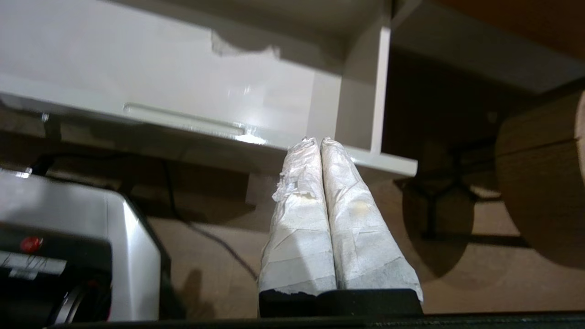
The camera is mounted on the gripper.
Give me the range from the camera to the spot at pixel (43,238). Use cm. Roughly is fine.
The camera is 55 cm from the spot at pixel (43,238).
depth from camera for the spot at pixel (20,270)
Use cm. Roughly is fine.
The depth is 54 cm.
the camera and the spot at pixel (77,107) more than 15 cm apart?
yes
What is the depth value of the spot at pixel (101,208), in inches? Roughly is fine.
23 in.
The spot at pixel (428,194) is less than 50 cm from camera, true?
no
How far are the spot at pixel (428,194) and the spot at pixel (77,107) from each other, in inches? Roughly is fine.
43 in or so.
